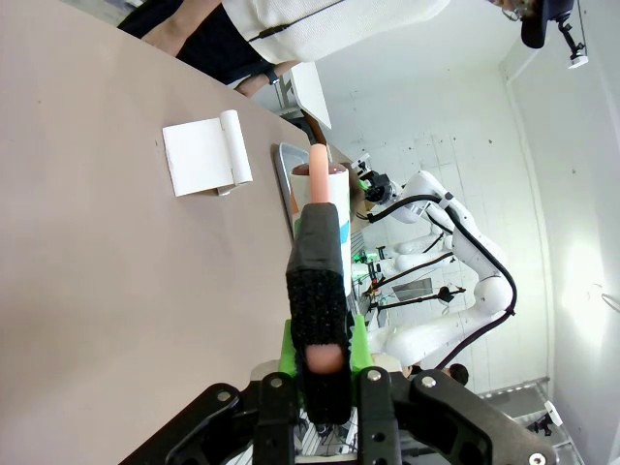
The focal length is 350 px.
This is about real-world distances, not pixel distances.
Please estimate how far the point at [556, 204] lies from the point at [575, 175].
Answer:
around 0.58 metres
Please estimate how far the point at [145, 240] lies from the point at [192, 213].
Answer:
around 0.11 metres
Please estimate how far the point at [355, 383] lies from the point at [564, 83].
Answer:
around 3.59 metres
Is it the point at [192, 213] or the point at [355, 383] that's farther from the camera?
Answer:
the point at [192, 213]
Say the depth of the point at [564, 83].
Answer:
around 2.39 metres
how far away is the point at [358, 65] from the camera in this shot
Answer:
around 3.88 metres
